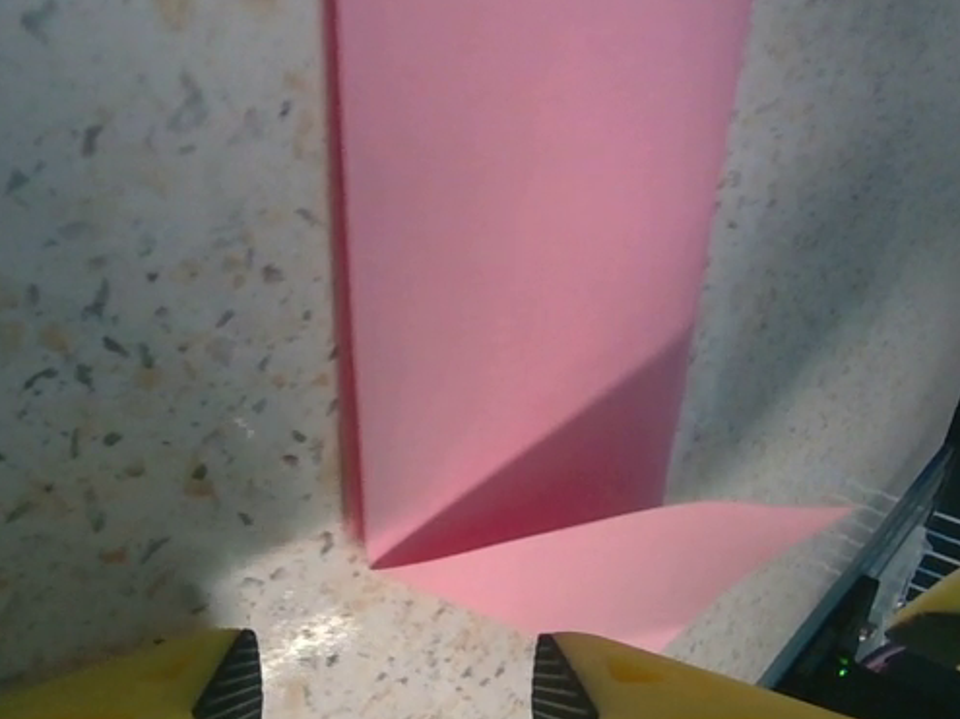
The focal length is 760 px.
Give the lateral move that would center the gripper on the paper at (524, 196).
My estimate is 1.8 cm right.
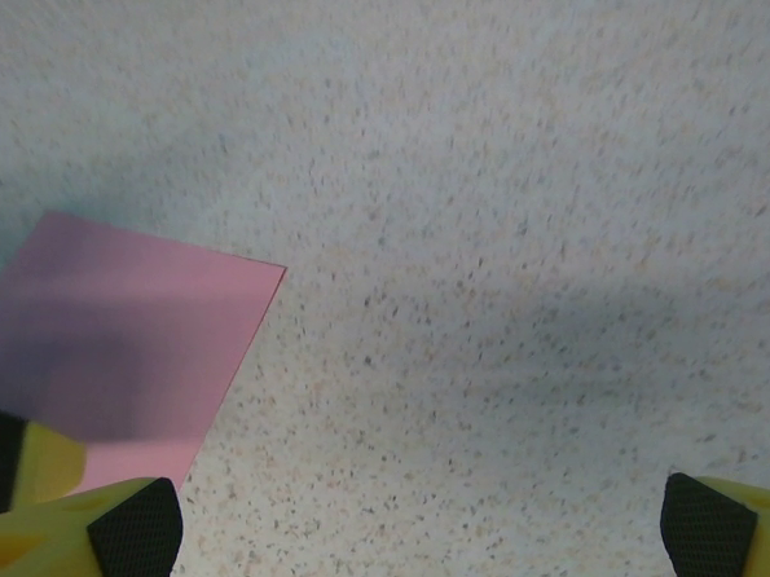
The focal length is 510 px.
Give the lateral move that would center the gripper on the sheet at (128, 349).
My estimate is 15.8 cm left.
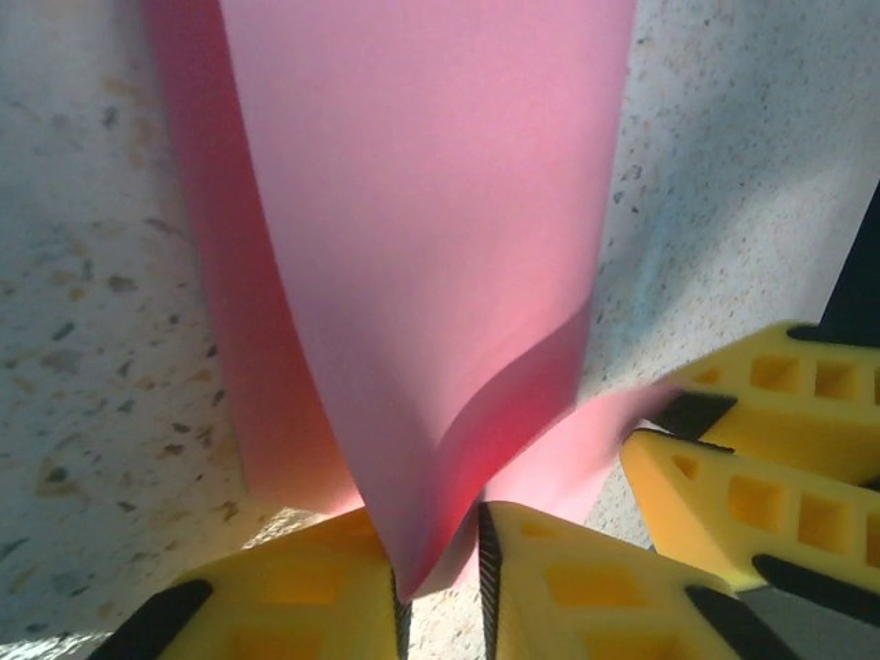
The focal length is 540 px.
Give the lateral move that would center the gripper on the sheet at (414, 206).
My estimate is 0.6 cm left.
